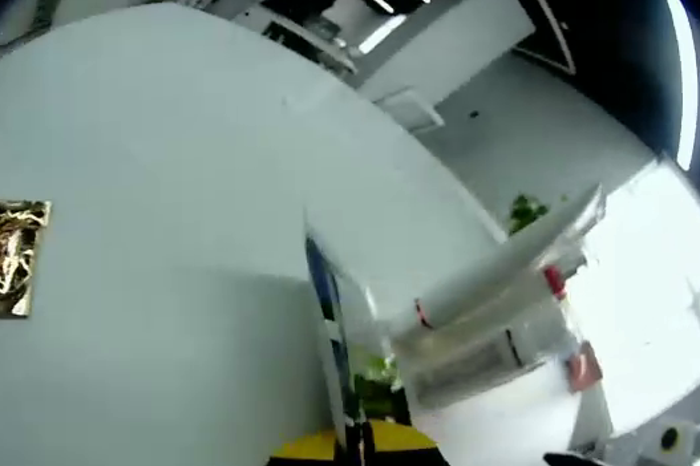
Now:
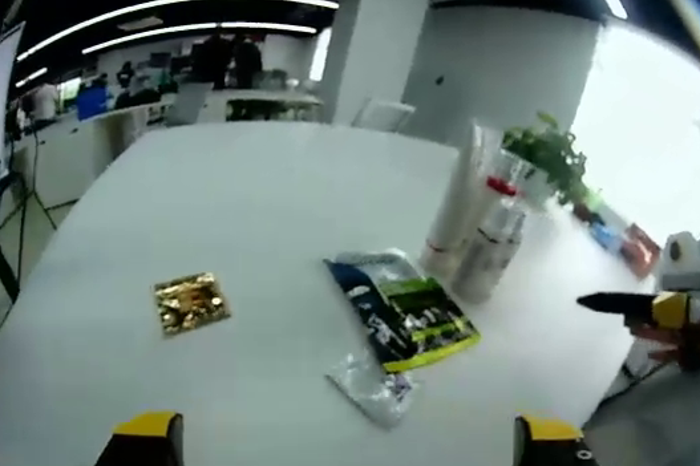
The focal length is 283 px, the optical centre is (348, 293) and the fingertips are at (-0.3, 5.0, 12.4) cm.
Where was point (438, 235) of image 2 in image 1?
[437, 305]
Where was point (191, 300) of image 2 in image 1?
out of view
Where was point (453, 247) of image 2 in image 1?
[446, 326]
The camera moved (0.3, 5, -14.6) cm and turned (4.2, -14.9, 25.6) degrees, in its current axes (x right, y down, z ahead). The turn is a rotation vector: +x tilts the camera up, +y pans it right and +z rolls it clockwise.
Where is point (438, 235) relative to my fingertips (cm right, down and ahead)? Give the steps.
Same point in image 1: (437, 305)
Lens distortion: small
Without the rotation = (437, 305) rotated by (-4.2, 14.9, -25.6) degrees = (525, 266)
Disparity in x = 525 - 438 = 87 px
Pixels from centre = 525 - 348 = 177 px
Depth = (focal length · move right - pixels from centre · move ahead) / disparity = (283 · 0.3 - 177 · (-14.6)) / 87 = (84.9 - (-2584.2)) / 87 = 2669.1 / 87 = 30.7 cm
Right of the camera ≈ 10.3 cm
Down from the camera ≈ -6.6 cm
Offset = (right, down, depth) - fingertips = (10.3, -6.6, 30.7) - (-0.3, 5.0, 12.4) = (10.6, -11.6, 18.3) cm
Between the fingers? no
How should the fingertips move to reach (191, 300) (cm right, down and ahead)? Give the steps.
Same point in image 1: out of view, so can't triangulate
Depth by eye ≈ 23.3 cm
Right of the camera ≈ -14.5 cm
Down from the camera ≈ 0.7 cm
Offset = (right, down, depth) - fingertips = (-14.5, 0.7, 23.3) - (-0.3, 5.0, 12.4) = (-14.2, -4.3, 10.9) cm
Between the fingers? no
